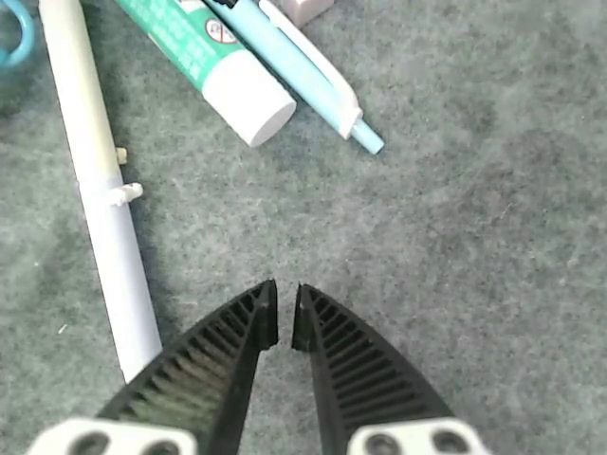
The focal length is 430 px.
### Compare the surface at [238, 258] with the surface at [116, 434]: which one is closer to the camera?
the surface at [116, 434]

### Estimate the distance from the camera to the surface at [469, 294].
15.1 centimeters

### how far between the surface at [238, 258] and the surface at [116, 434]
8.2 centimeters

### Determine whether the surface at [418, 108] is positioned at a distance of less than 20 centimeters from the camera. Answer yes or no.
yes

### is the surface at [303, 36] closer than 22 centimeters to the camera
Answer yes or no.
yes

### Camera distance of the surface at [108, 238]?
13.9 centimeters

